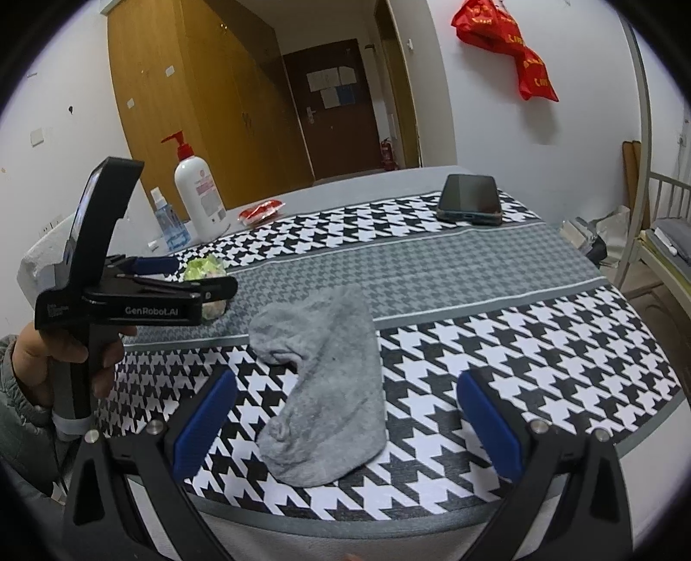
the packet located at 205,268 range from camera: 23.5 cm
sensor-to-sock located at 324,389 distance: 12.4 cm
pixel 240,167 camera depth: 156.4 cm
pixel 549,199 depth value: 111.2 cm
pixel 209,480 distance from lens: 10.4 cm
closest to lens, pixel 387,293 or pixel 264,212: pixel 387,293
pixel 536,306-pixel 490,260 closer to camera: pixel 536,306
